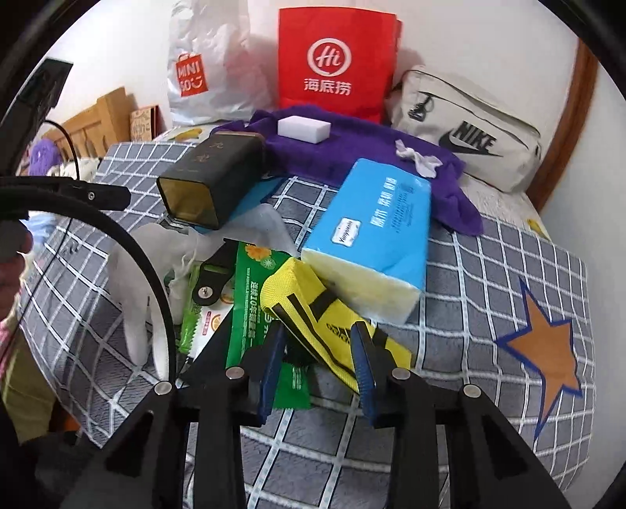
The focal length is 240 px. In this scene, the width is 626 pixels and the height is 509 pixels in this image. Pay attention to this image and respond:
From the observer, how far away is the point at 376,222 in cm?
17.7

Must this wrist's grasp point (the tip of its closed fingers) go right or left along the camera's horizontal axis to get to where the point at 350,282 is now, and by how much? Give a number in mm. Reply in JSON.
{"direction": "right", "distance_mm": 21}

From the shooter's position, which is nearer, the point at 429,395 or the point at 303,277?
the point at 429,395

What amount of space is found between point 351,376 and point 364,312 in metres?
0.069

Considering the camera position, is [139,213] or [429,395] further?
[139,213]

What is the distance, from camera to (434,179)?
0.326m

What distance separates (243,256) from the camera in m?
0.184

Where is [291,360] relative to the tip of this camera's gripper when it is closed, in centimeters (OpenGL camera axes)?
(-1.8, -2.2, -1.1)

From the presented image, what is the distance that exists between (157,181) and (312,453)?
0.288m

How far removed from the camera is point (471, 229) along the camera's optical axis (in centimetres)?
26.6

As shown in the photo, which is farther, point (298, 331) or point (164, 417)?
point (298, 331)

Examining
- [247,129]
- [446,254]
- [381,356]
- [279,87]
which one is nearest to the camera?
[381,356]

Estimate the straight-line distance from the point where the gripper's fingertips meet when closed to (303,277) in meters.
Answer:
0.039

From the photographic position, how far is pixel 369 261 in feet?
0.511

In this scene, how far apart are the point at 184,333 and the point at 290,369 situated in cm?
7.9

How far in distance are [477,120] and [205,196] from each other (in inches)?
18.98

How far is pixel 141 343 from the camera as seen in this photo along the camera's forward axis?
142mm

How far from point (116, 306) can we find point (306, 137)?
14.56 inches

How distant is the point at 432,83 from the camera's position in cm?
32.5

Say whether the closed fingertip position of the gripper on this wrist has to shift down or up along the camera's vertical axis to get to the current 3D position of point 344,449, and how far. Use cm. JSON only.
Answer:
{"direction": "down", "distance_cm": 8.6}

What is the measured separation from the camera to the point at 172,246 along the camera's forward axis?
159 mm

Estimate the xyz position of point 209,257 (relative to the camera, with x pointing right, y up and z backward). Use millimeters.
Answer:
(-90, 7, -186)

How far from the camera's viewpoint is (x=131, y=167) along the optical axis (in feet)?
1.061

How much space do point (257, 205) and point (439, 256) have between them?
0.705 ft

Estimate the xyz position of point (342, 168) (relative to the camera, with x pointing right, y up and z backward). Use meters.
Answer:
(0.030, 0.121, -0.279)

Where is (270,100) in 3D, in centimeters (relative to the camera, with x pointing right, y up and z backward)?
(-11.0, 38.2, -45.1)

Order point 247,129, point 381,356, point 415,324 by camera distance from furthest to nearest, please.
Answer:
point 247,129 → point 415,324 → point 381,356
